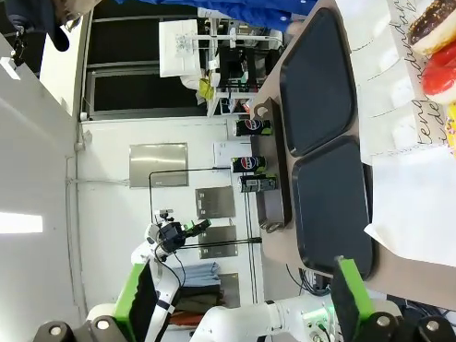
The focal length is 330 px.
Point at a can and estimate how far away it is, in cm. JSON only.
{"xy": [251, 164], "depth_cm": 109.1}
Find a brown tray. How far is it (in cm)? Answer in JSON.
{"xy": [270, 146], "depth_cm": 105.6}
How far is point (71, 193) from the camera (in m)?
3.353
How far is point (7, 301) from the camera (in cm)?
201.8
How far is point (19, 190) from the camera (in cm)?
243.4
